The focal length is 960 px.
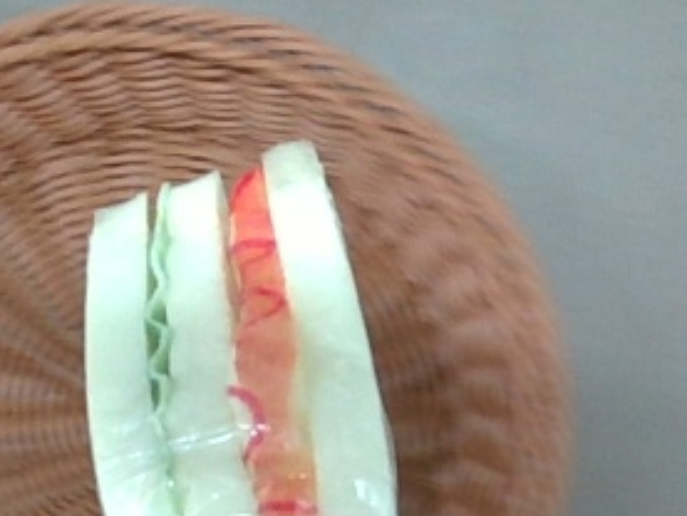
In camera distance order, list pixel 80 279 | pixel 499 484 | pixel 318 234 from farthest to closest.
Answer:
pixel 80 279 > pixel 499 484 > pixel 318 234

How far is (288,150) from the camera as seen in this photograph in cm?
19.8

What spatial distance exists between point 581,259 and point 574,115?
55mm

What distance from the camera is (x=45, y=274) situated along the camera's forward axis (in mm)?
371

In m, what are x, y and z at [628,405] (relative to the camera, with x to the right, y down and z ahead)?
(0.115, 0.060, 0.385)

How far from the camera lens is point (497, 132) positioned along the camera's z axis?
0.379m

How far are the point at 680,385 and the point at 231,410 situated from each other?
0.276 m

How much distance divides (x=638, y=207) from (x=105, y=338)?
0.260 metres

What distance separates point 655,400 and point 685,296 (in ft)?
0.141

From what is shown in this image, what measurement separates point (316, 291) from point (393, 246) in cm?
19.5

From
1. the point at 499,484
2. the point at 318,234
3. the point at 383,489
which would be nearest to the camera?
the point at 383,489

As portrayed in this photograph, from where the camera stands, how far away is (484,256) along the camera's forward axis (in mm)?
324

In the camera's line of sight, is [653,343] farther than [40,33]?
Yes

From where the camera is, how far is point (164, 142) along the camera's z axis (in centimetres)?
36.8

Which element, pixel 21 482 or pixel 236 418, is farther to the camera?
pixel 21 482

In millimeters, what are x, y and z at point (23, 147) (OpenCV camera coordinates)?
(-118, -40, 361)

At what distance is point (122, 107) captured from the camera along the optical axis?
1.167 feet

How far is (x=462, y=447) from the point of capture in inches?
14.27

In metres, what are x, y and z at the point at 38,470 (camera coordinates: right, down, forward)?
(-0.122, 0.085, 0.376)

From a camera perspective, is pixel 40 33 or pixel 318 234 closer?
pixel 318 234

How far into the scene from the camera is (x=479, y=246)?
12.77 inches

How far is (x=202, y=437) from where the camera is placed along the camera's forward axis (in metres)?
0.155

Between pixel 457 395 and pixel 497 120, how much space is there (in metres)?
0.106
